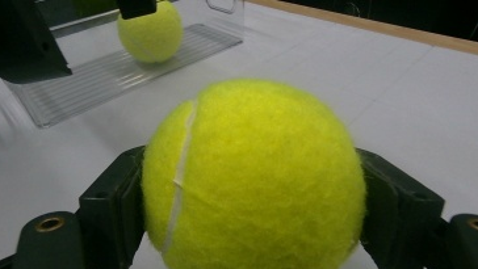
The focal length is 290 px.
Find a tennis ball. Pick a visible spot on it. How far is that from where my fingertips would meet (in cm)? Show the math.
Where the fingertips would meet: at (245, 173), depth ≈ 11.2 cm
Tennis ball: at (150, 33), depth ≈ 27.1 cm
Ahead = object depth - fingertip depth = 27.1 - 11.2 = 15.9 cm
Right of the fingertips ≈ -7.8 cm
Down from the fingertips ≈ -12.5 cm
Straight-line distance = √(ahead² + right² + down²) = √(15.9² + (-7.8)² + (-12.5)²) = 21.7 cm
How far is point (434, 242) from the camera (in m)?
0.064
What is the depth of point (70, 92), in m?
0.278
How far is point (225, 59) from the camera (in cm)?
31.7
